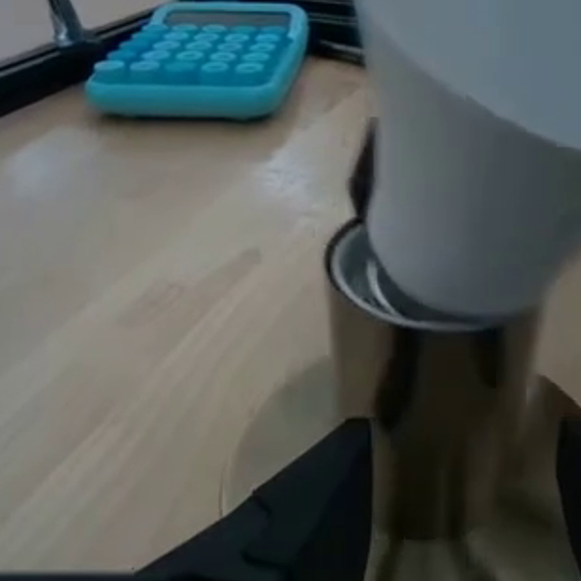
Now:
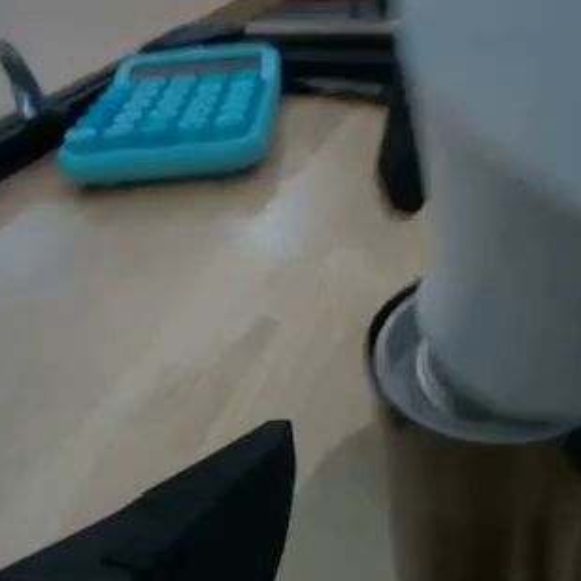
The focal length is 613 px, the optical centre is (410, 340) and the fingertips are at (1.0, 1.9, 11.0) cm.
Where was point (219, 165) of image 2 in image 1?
[235, 109]
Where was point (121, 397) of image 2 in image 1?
[108, 301]
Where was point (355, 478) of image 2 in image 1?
[305, 399]
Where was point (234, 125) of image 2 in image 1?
[254, 74]
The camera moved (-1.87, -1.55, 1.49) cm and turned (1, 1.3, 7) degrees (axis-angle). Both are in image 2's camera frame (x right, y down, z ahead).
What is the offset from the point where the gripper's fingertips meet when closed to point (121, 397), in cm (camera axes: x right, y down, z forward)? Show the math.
In image 1: (108, 301)
Lens distortion: small
With the camera's turn undone = (108, 301) rotated by (-1, -1.3, -7) degrees = (89, 350)
Shift in y = 350 - 397 = -47 px
Pixels from centre = 350 - 340 = 10 px
Depth = (focal length · move down - pixels from centre · move ahead) / shift = (613 · (-1.55) - 10 · 1.49) / (-47) = (-950.15 - 14.9) / (-47) = -965.05 / (-47) = 20.5 cm
Right of the camera = (x - centre x) · depth / focal length = (121 - 410) · 20.5 / 613 = -9.7 cm
Down from the camera = (y - centre y) · depth / focal length = (397 - 340) · 20.5 / 613 = 1.9 cm
Offset = (right, down, depth) - fingertips = (-9.7, 1.9, 20.5) - (1.0, 1.9, 11.0) = (-10.7, 0.0, 9.5) cm
Would closing now pinch that exact spot? no
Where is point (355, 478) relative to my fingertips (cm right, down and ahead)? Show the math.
In image 1: (305, 399)
Lens distortion: small
With the camera's turn undone = (305, 399) rotated by (-1, -1.3, -7) degrees = (299, 423)
Shift in x = 299 - 355 = -56 px
Pixels from centre = 299 - 410 = -111 px
Depth = (focal length · move right - pixels from centre · move ahead) / shift = (613 · (-1.87) - (-111) · 1.49) / (-56) = (-1146.31 - (-165.39)) / (-56) = -980.92 / (-56) = 17.5 cm
Right of the camera = (x - centre x) · depth / focal length = (355 - 410) · 17.5 / 613 = -1.6 cm
Down from the camera = (y - centre y) · depth / focal length = (478 - 340) · 17.5 / 613 = 3.9 cm
Offset = (right, down, depth) - fingertips = (-1.6, 3.9, 17.5) - (1.0, 1.9, 11.0) = (-2.6, 2.0, 6.5) cm
Would closing now pinch that exact spot? no
